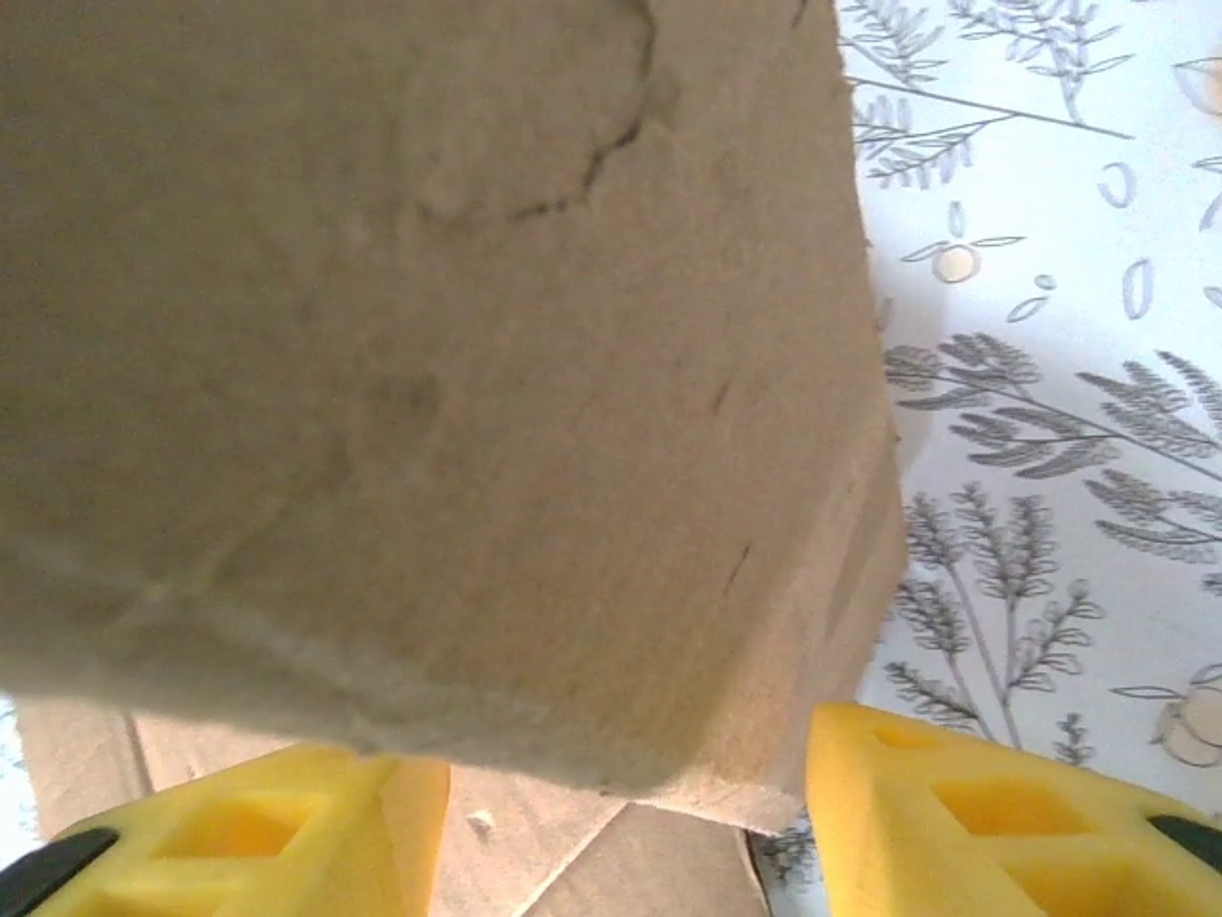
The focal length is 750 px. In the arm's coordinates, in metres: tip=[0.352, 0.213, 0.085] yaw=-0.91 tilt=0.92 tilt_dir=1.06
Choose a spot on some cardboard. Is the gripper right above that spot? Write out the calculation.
Cardboard: pixel (531, 849)
Going straight down, the gripper lands at: (781, 746)
Offset right in the picture ~ -0.062 m
Offset up in the picture ~ -0.021 m
Picture right, in the arm's axes = (cos(yaw), sin(yaw)) = (cos(-0.91), sin(-0.91)) = (0.614, -0.790)
Picture up, in the arm's axes = (-sin(yaw), cos(yaw)) = (0.790, 0.614)
Move = offset right * picture right + offset up * picture up = -0.062 * (0.614, -0.790) + (-0.021) * (0.790, 0.614) = (-0.055, 0.036) m
Target = tip + move = (0.352, 0.213) + (-0.055, 0.036) = (0.297, 0.249) m
Length of the move = sqrt((-0.055)**2 + 0.036**2) = 0.066 m
Lined up (within 0.02 m)? 0.066 >= 0.02, so no
